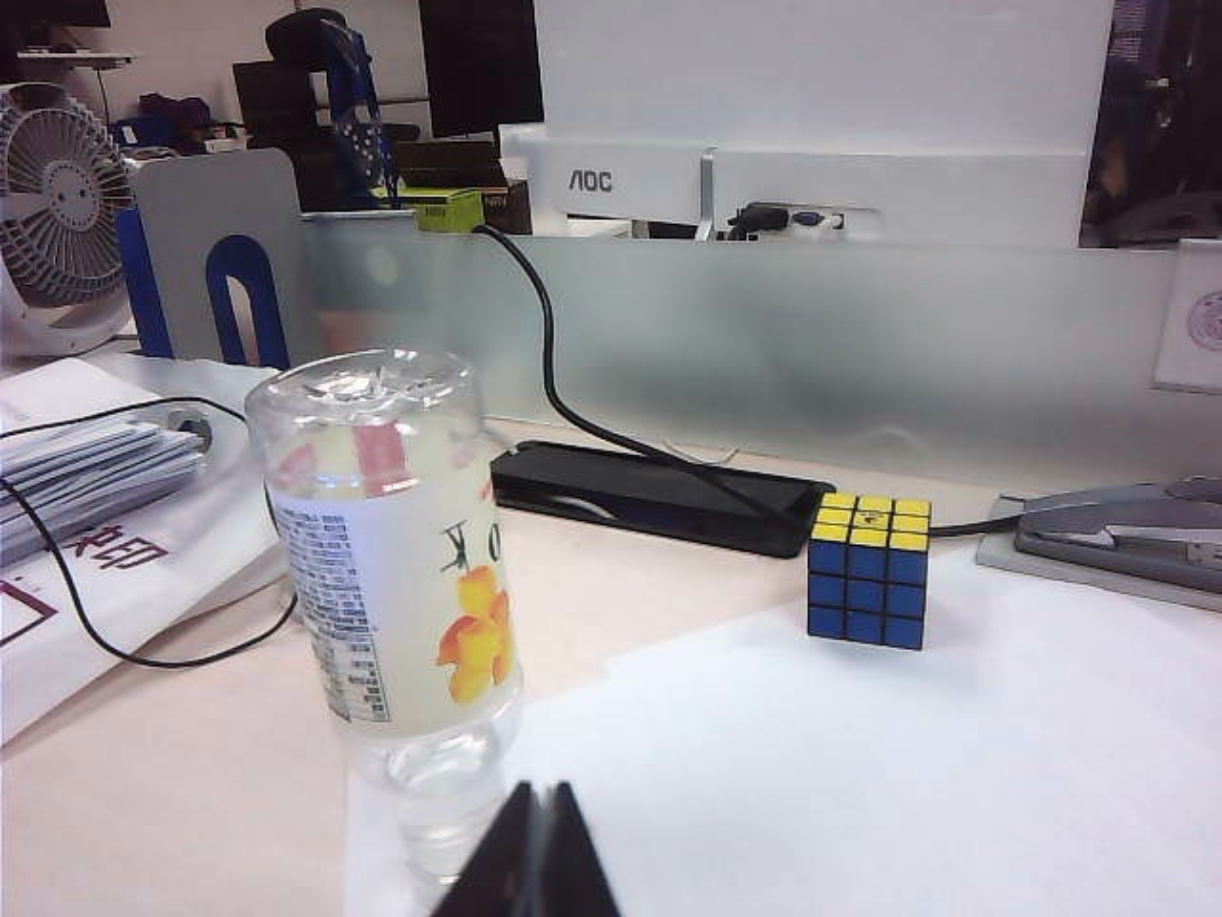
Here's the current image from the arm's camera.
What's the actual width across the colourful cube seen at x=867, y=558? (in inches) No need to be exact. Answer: 2 in
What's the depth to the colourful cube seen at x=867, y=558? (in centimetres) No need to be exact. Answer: 43 cm
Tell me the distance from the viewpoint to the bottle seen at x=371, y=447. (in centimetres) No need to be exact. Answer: 23 cm
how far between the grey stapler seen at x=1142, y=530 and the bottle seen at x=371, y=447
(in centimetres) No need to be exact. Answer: 44 cm
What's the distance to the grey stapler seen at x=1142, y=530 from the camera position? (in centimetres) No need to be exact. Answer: 48 cm
